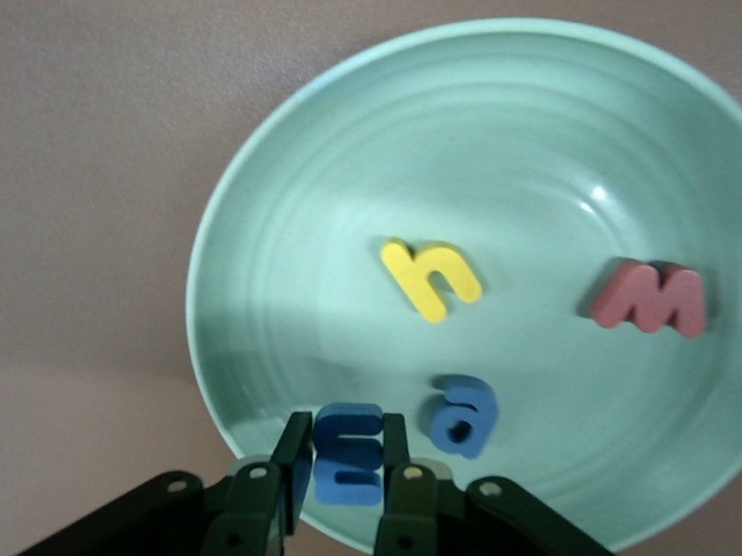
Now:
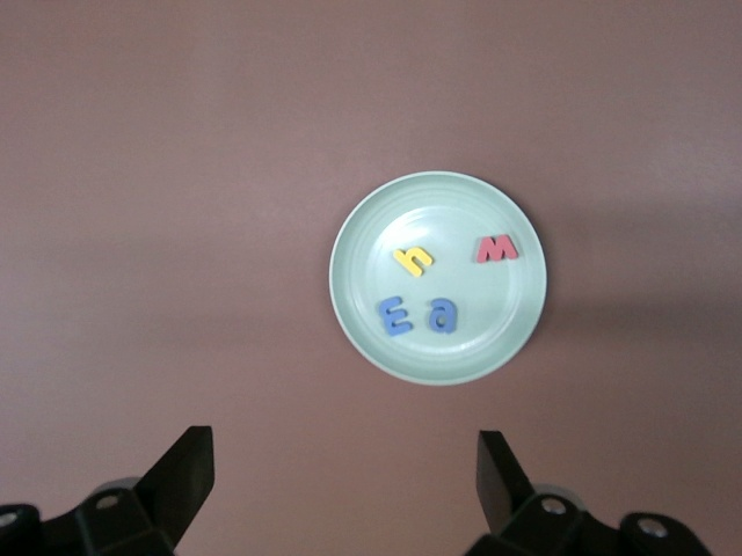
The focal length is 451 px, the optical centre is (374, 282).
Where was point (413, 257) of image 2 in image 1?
[433, 273]
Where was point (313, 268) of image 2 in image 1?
[157, 232]
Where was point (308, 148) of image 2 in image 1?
out of view
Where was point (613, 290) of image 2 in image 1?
out of view
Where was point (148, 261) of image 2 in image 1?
out of view
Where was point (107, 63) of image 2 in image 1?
out of view
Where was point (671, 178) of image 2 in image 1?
out of view
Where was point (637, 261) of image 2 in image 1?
out of view
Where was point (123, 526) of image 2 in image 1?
on the gripper
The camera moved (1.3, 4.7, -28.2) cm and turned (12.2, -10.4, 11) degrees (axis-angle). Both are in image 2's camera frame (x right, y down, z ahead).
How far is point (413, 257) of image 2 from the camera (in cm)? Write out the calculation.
Match in image 1: (433, 273)
Lens distortion: small
Corrected for the turn = (433, 273) rotated by (-12.2, 10.4, -11) degrees = (527, 351)
Disparity in x = 527 − 413 = 114 px
Pixels from centre = 527 − 374 = 153 px
Depth = (focal length × move right − pixels from centre × move ahead) / disparity = (451 × 1.3 − 153 × (-28.2)) / 114 = (586.3 − (-4314.6)) / 114 = 4900.9 / 114 = 43.0 cm
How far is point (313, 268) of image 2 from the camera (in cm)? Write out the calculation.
Match in image 1: (157, 232)
Lens distortion: small
Corrected for the turn = (157, 232) rotated by (-12.2, 10.4, -11) degrees = (253, 361)
Disparity in y = 361 − 268 = 93 px
Pixels from centre = 361 − 282 = 79 px
Depth = (focal length × move down − pixels from centre × move ahead) / disparity = (451 × 4.7 − 79 × (-28.2)) / 93 = (2119.7 − (-2227.8)) / 93 = 4347.5 / 93 = 46.7 cm
